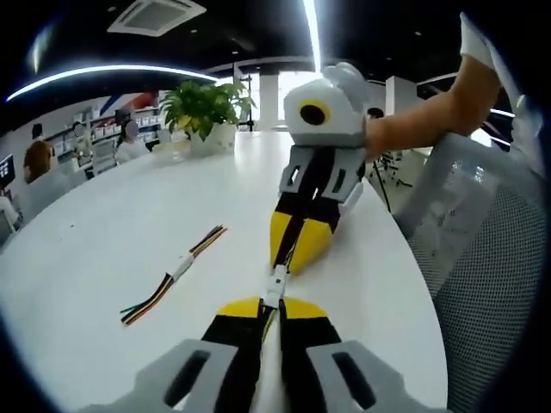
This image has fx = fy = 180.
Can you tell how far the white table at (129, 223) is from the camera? 9.0 inches
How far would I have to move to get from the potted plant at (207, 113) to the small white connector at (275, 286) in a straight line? 25.0 inches
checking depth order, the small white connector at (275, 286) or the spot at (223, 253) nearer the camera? the small white connector at (275, 286)
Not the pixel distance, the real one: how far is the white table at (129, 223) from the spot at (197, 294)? 7.9 inches
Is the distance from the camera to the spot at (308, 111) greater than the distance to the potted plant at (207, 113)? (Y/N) N
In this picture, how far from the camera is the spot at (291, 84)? 178.3 inches
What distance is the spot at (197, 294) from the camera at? 5.3 inches
